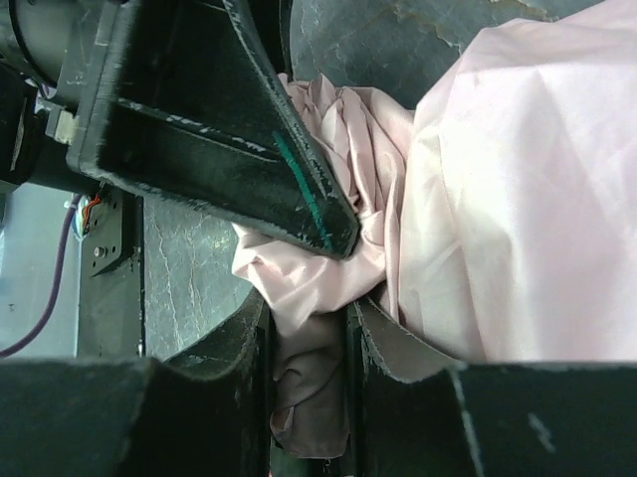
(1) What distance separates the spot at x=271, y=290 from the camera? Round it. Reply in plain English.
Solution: The camera's distance to the spot at x=271, y=290 comes out to 5 inches.
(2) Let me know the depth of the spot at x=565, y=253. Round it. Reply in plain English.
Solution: In camera coordinates, the spot at x=565, y=253 has a depth of 3 inches.
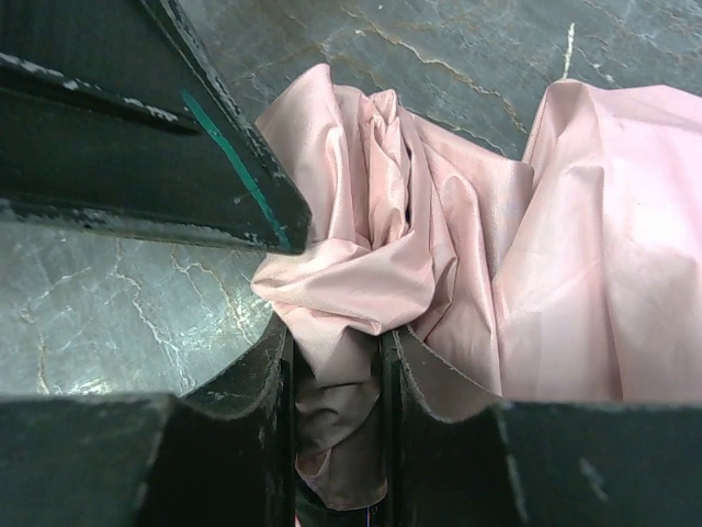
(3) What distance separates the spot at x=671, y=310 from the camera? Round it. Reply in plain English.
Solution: The camera's distance to the spot at x=671, y=310 comes out to 5 inches.
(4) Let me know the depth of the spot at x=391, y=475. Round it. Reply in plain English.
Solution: In camera coordinates, the spot at x=391, y=475 has a depth of 4 inches.
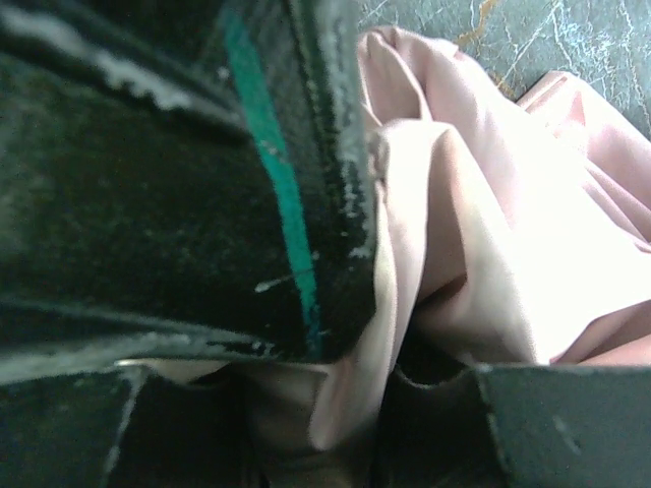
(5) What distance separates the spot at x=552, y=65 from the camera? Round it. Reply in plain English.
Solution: The camera's distance to the spot at x=552, y=65 comes out to 5 inches.
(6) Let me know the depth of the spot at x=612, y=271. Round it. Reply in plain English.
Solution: In camera coordinates, the spot at x=612, y=271 has a depth of 4 inches.
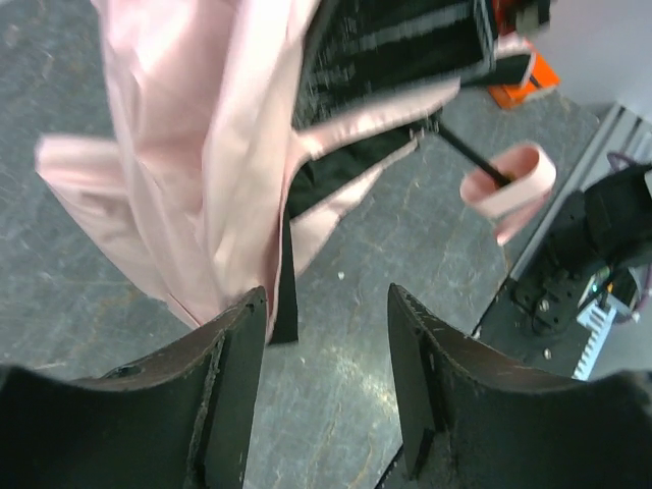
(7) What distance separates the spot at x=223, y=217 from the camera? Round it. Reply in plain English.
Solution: The camera's distance to the spot at x=223, y=217 comes out to 5 inches.
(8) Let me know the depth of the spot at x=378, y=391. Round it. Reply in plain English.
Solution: In camera coordinates, the spot at x=378, y=391 has a depth of 16 inches.
